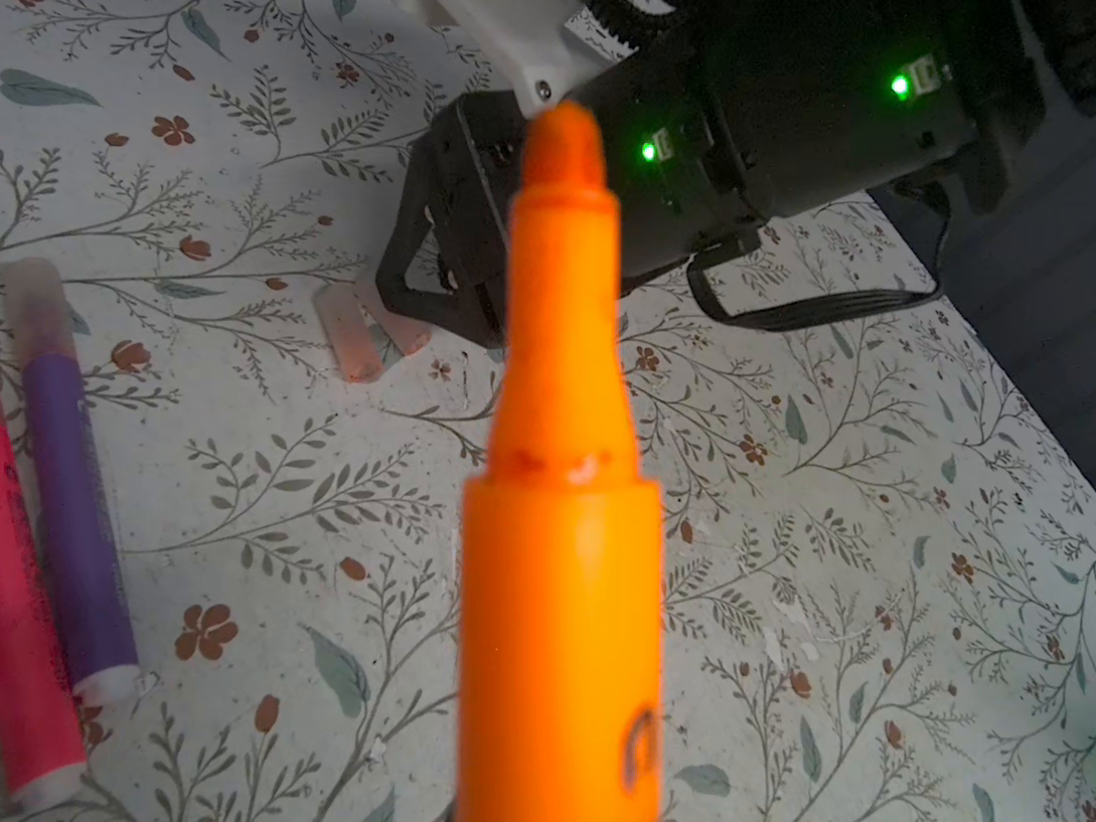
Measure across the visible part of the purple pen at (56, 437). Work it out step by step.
Physical size ≈ 13.5 cm
Edges: (22, 261), (109, 702)
Size in pixels = √((109 - 22)² + (702 - 261)²) = 449 px
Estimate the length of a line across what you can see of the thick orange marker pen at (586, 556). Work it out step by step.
Physical size ≈ 1.5 cm
Edges: (463, 555), (661, 558)
Size in pixels = √((661 - 463)² + (558 - 555)²) = 198 px
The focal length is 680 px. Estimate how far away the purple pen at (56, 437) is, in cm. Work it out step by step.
Distance = focal length · physical size / size in pixels = 680 · 13.5 / 449 = 20.4 cm
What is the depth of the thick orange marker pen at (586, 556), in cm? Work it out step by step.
Distance = focal length · physical size / size in pixels = 680 · 1.5 / 198 = 5.2 cm
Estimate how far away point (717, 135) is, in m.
0.172
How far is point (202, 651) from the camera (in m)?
0.200
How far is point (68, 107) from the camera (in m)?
0.268
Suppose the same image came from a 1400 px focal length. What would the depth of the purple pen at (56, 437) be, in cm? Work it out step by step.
Distance = focal length · physical size / size in pixels = 1400 · 13.5 / 449 = 42.1 cm
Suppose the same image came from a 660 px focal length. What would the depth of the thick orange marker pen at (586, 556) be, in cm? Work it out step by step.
Distance = focal length · physical size / size in pixels = 660 · 1.5 / 198 = 5.0 cm
